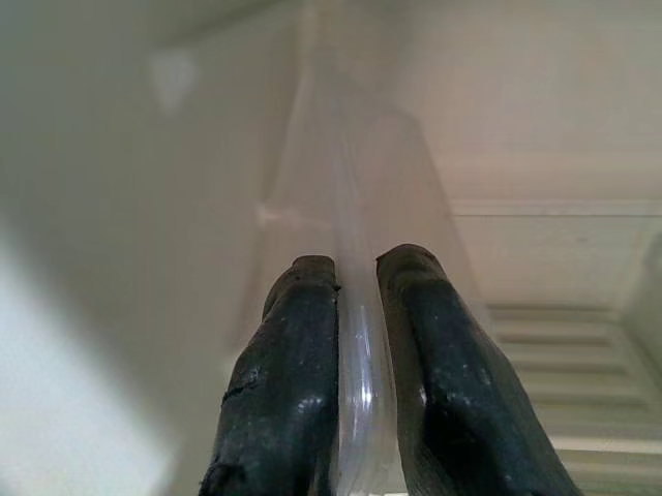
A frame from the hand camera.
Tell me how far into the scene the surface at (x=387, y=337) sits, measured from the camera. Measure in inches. 3.0
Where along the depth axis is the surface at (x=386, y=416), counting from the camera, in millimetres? 73
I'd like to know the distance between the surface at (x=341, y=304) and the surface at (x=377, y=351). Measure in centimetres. 1.2
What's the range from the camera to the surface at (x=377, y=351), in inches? 3.0
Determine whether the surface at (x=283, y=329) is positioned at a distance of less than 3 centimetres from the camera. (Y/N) N
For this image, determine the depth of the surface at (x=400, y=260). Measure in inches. 3.4
